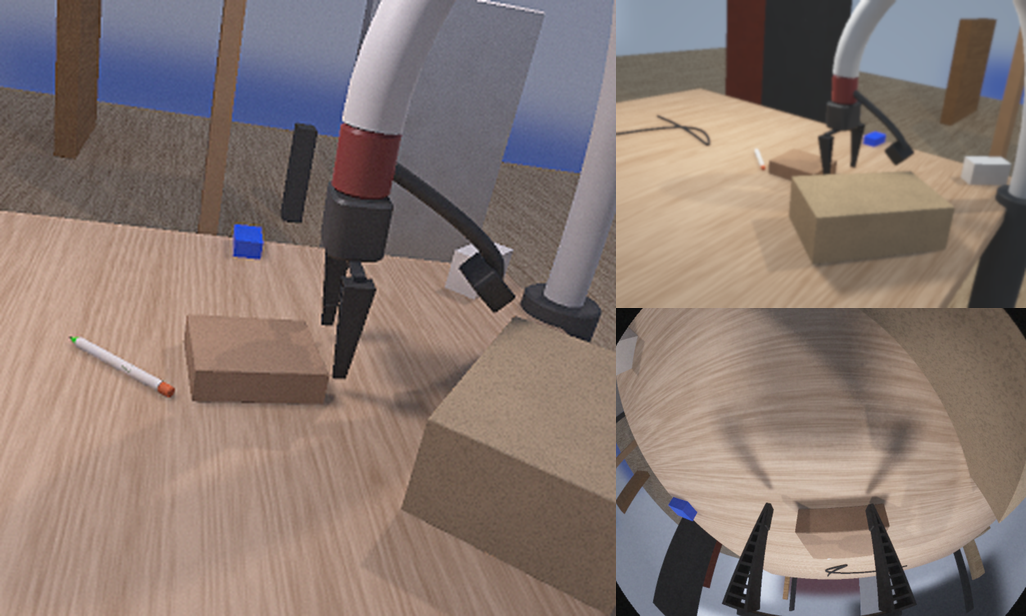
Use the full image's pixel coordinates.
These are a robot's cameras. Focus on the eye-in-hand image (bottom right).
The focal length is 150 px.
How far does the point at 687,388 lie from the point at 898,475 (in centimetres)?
19.1

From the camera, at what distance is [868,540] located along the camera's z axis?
140mm

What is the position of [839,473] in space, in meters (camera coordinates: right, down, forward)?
(0.015, 0.009, 0.118)

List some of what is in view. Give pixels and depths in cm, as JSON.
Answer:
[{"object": "box", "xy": [837, 531], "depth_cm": 12.6}, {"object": "block", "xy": [683, 508], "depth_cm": 16.3}]

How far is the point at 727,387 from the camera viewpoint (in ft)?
0.245

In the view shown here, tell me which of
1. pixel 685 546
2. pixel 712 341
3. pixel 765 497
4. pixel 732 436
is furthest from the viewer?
pixel 685 546

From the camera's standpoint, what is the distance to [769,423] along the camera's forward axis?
0.303 feet

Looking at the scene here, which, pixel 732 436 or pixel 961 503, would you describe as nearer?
pixel 732 436

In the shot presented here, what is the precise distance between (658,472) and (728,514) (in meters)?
0.153

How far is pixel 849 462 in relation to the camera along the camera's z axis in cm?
11.0

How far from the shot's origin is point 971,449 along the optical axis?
70mm

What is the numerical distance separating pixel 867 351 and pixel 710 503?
0.241 m

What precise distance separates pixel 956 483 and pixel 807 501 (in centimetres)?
17.9

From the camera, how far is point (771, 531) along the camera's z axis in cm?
20.0

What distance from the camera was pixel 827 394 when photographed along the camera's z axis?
0.080 meters

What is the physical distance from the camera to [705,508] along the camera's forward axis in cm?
17.9

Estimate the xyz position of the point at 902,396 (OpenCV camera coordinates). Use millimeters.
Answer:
(50, -41, 76)
